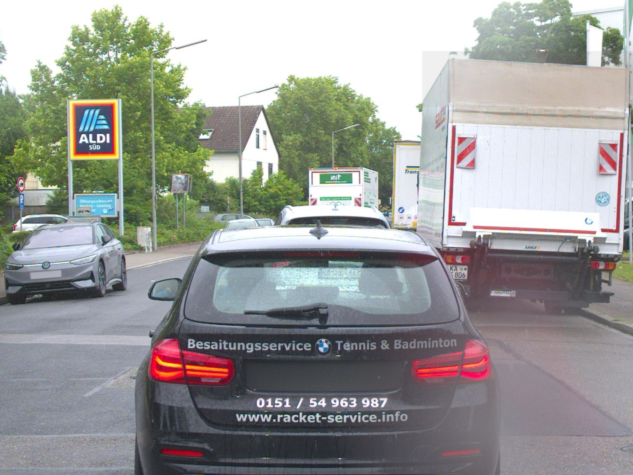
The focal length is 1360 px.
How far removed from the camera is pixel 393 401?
5.77m

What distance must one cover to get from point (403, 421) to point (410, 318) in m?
0.85

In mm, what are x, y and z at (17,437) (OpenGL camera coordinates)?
(-2061, -1367, -9359)

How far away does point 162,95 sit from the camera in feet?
217

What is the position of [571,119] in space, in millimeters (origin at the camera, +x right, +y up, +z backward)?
(3562, 1634, -18905)

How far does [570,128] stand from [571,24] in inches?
2162

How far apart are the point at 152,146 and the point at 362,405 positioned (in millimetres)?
60832

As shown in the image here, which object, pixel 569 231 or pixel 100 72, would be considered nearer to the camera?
pixel 569 231

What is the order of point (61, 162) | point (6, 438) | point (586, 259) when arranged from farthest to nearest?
point (61, 162), point (586, 259), point (6, 438)

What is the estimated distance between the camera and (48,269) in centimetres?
2597

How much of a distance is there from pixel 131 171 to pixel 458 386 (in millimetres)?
50854

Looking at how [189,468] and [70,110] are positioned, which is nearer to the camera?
[189,468]

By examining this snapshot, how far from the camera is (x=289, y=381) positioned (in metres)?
5.83

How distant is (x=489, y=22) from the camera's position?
247 feet

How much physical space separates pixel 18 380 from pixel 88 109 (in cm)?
4477

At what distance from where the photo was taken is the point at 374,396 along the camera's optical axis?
5911 mm

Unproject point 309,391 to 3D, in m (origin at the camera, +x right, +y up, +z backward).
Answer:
(-0.03, -0.65, -5.80)

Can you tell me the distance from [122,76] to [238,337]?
204 ft

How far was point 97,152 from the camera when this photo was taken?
56.0 m

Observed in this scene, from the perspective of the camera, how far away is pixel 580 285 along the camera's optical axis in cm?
1938

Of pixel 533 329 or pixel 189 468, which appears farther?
pixel 533 329

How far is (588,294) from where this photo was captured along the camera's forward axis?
1951 cm

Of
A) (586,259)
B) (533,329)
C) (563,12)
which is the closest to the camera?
(533,329)
